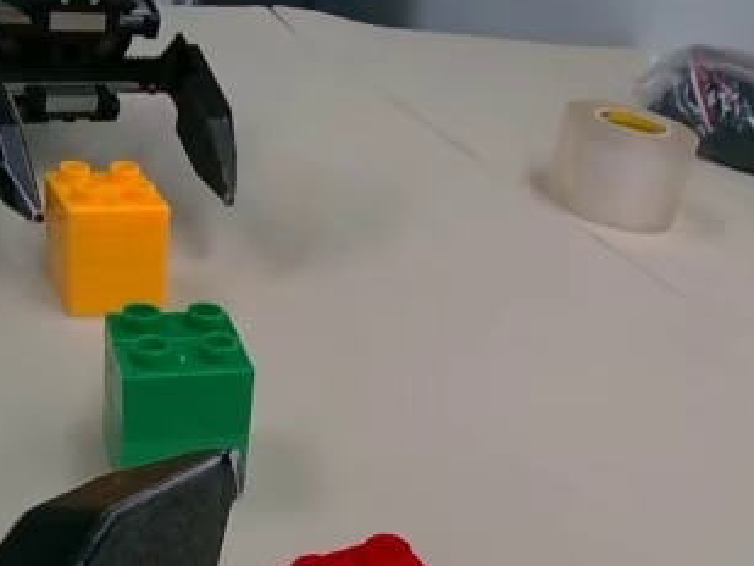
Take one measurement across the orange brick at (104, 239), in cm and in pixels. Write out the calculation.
Actual size ≈ 3.6 cm
Edges: (50, 239), (169, 239)
Size in the image = 169 - 50 = 119 px
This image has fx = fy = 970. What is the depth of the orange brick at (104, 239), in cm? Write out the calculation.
Distance from the camera = focal length · actual size / size in the image = 970 · 3.6 / 119 = 29.3 cm
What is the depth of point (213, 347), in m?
0.236
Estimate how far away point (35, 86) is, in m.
0.343
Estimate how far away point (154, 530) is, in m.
0.080
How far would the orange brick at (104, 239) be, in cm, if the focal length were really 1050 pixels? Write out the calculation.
Distance from the camera = focal length · actual size / size in the image = 1050 · 3.6 / 119 = 31.8 cm
